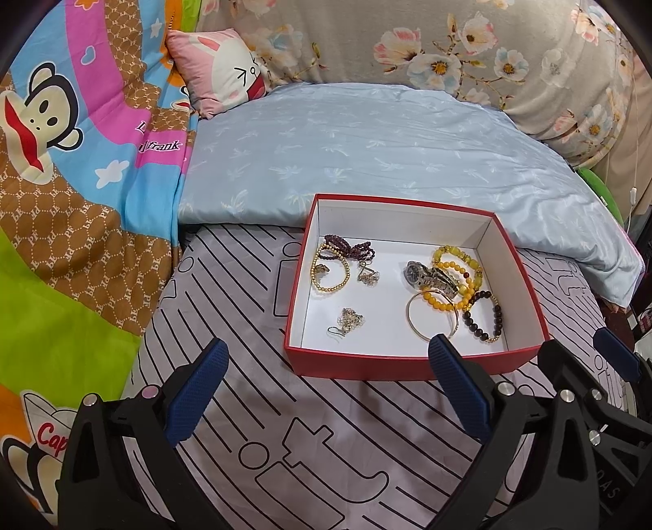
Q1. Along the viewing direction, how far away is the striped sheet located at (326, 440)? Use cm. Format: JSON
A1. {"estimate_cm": 16.8}

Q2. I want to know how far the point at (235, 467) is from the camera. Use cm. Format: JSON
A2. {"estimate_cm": 14.6}

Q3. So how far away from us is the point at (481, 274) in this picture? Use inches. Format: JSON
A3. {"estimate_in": 10.6}

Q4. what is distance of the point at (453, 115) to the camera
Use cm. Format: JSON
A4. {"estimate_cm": 65.7}

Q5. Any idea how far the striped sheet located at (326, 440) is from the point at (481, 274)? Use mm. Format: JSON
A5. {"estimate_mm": 255}

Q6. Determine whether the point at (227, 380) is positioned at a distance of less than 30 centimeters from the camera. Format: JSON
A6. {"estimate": true}

